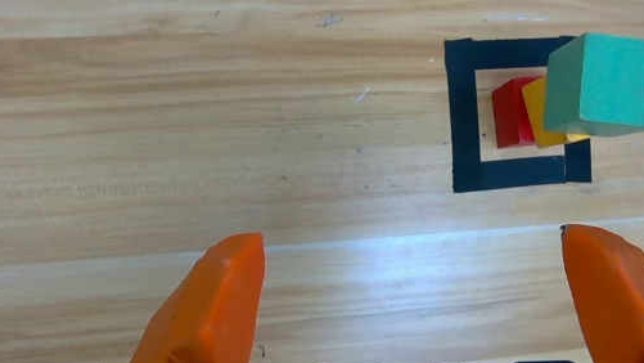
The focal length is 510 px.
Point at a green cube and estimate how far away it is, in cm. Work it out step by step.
Location: (606, 80)
Edges: (601, 136), (608, 34)
Span in pixels = sqrt((608 - 601)^2 + (136 - 34)^2) = 102 px
Real span ≈ 4.8 cm
Distance = focal length * real span / span in pixels = 510 * 4.8 / 102 = 24.0 cm
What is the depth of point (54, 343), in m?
0.32
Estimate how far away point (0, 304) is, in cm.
31.3
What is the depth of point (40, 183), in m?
0.31
